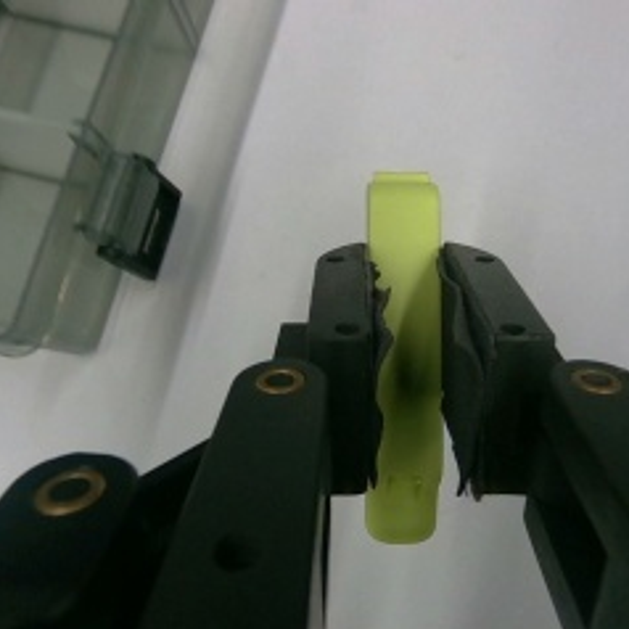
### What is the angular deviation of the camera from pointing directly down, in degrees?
11 degrees

